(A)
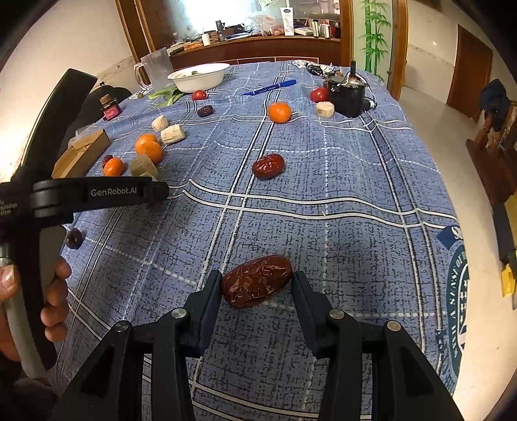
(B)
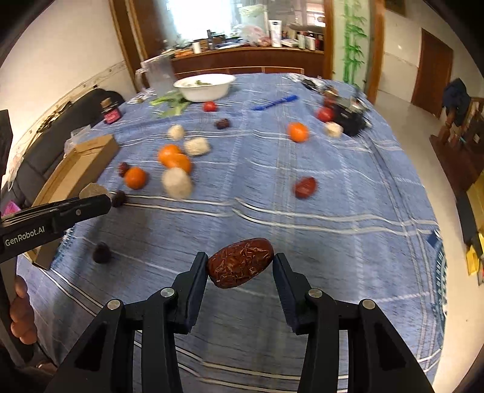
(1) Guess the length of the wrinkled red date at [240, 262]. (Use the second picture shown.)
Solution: I'd put the wrinkled red date at [240, 262] at 4.3 cm.
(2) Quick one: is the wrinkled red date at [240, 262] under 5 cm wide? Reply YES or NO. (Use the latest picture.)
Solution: YES
